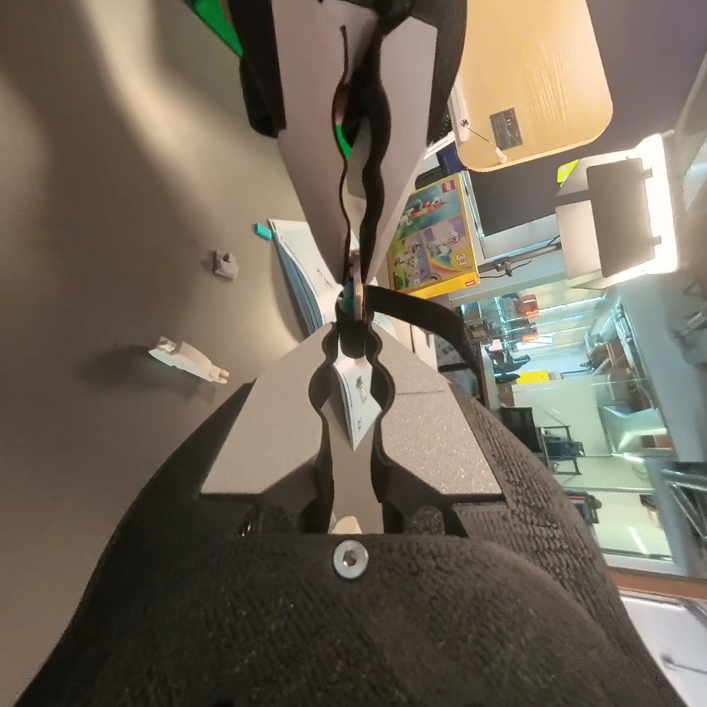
What's the distance from my viewpoint to the open instruction booklet near [302, 275]? (in cm) Digits only. 27.5
Measure the open instruction booklet near [302, 275] to the yellow lego box near [432, 245], straight line. (in cm) Digits only. 30.5
What's the depth to the point at [338, 313]? (in cm) Digits only. 14.0
